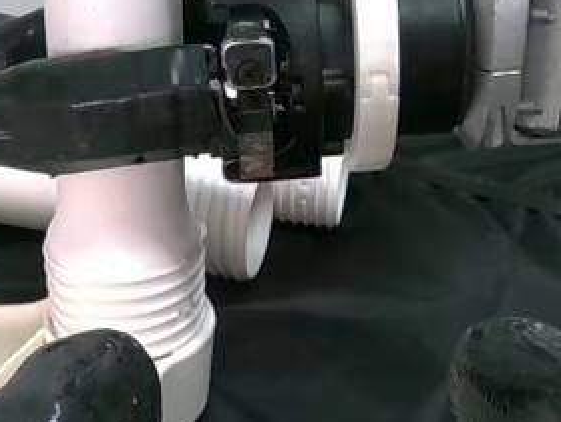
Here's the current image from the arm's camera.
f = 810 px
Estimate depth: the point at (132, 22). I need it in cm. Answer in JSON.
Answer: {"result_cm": 20.0}
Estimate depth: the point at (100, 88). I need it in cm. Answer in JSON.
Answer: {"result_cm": 19.1}
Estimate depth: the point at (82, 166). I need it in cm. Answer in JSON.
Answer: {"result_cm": 20.1}
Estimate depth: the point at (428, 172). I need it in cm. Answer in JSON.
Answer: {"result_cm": 46.1}
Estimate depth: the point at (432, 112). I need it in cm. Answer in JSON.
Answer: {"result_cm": 21.8}
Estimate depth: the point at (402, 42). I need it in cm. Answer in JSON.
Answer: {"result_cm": 20.7}
